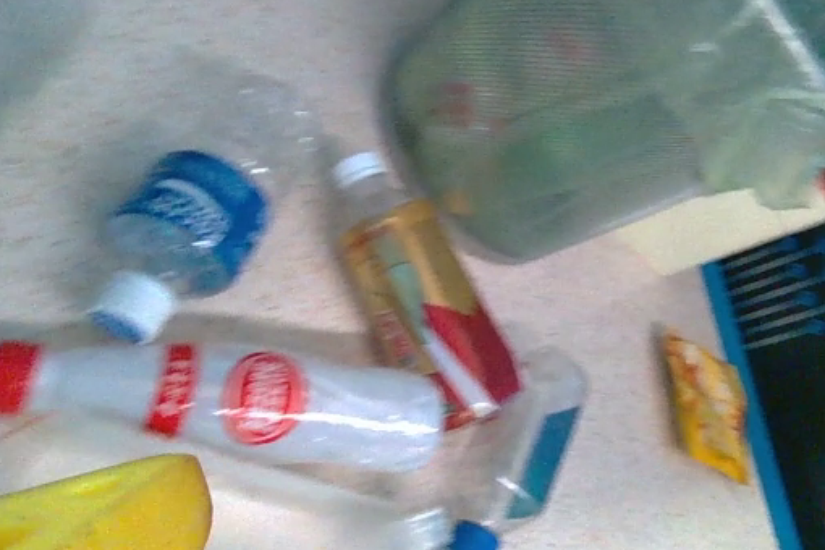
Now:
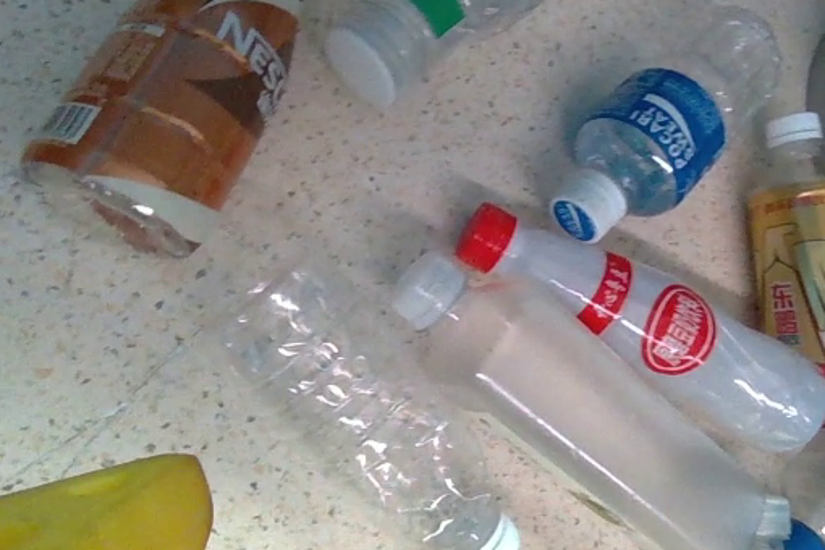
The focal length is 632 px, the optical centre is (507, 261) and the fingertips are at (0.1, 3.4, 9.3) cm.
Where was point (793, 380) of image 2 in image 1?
[403, 399]
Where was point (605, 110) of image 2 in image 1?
[122, 206]
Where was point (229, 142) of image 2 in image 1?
out of view
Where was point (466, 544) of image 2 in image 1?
out of view
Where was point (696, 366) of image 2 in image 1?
[295, 424]
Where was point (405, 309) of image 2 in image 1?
out of view
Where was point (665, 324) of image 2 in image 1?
[248, 396]
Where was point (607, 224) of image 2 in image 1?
[158, 318]
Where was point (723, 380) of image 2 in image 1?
[329, 427]
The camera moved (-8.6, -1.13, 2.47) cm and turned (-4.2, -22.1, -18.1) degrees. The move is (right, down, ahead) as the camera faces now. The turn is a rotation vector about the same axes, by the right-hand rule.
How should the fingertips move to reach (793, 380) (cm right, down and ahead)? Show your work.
Match in image 1: (403, 399)
Lens distortion: small
Corrected for the turn = (403, 399) rotated by (4.2, 22.1, 18.1) degrees = (615, 351)
Shift in x = 615 − 793 = -178 px
Pixels from centre = 615 − 507 = 108 px
Depth = (focal length × move right − pixels from centre × move ahead) / shift = (632 × (-8.6) − 108 × 2.47) / (-178) = (-5435.2 − 266.76) / (-178) = -5701.96 / (-178) = 32.0 cm
Right of the camera = (x − centre x) × depth / focal length = (793 − 507) × 32.0 / 632 = 14.5 cm
Down from the camera = (y − centre y) × depth / focal length = (380 − 261) × 32.0 / 632 = 6.0 cm
Offset = (right, down, depth) − fingertips = (14.5, 6.0, 32.0) − (0.1, 3.4, 9.3) = (14.4, 2.6, 22.7) cm
Between the fingers? no
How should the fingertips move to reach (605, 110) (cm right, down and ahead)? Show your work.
Match in image 1: (122, 206)
Lens distortion: small
Corrected for the turn = (122, 206) rotated by (4.2, 22.1, 18.1) degrees = (435, 101)
Shift in x = 435 − 605 = -170 px
Pixels from centre = 435 − 507 = -72 px
Depth = (focal length × move right − pixels from centre × move ahead) / shift = (632 × (-8.6) − (-72) × 2.47) / (-170) = (-5435.2 − (-177.84)) / (-170) = -5257.36 / (-170) = 30.9 cm
Right of the camera = (x − centre x) × depth / focal length = (605 − 507) × 30.9 / 632 = 4.8 cm
Down from the camera = (y − centre y) × depth / focal length = (110 − 261) × 30.9 / 632 = -7.4 cm
Offset = (right, down, depth) − fingertips = (4.8, -7.4, 30.9) − (0.1, 3.4, 9.3) = (4.7, -10.8, 21.6) cm
Between the fingers? no
